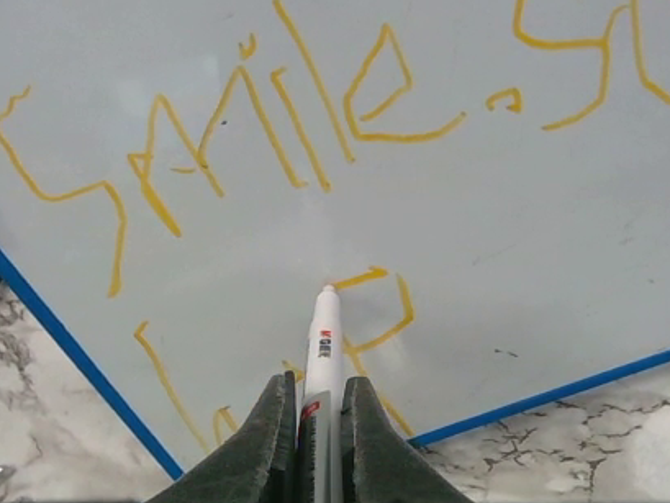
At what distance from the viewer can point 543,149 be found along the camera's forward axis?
0.20 meters

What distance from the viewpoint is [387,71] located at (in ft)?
0.62

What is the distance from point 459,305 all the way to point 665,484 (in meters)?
0.11

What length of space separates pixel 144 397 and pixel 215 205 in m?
0.08

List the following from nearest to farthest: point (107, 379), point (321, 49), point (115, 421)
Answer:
point (321, 49)
point (107, 379)
point (115, 421)

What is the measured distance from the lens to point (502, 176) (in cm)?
20.7

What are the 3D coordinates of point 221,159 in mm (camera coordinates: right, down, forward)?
(-34, -27, 198)

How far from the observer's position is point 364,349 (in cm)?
23.5

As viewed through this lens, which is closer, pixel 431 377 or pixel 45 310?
pixel 45 310

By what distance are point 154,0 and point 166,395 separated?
135 millimetres

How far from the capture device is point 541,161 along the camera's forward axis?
20.4 centimetres

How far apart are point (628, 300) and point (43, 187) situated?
0.20 metres

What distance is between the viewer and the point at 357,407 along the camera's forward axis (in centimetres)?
12.2

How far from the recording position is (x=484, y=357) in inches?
9.49

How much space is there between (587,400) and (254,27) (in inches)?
7.79

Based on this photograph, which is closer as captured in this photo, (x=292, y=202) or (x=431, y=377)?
(x=292, y=202)

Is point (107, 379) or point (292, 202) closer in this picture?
point (292, 202)

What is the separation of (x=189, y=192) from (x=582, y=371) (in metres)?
0.16

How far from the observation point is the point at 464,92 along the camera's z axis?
193 millimetres

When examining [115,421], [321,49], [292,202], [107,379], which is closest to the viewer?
[321,49]

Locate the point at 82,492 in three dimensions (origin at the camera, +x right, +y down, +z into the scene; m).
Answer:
(-0.128, 0.122, 0.318)

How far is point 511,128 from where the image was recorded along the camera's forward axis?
19.9 centimetres

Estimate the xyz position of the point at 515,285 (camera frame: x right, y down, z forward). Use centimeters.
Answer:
(6.4, 1.2, 22.6)
